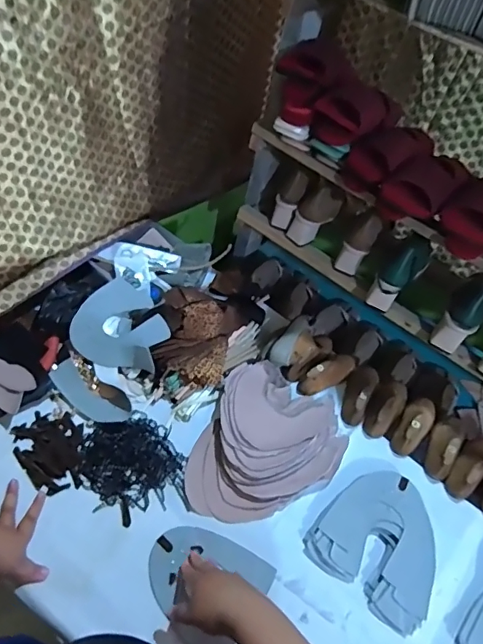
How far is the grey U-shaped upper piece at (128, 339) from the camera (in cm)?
90.8
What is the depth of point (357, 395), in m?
0.867
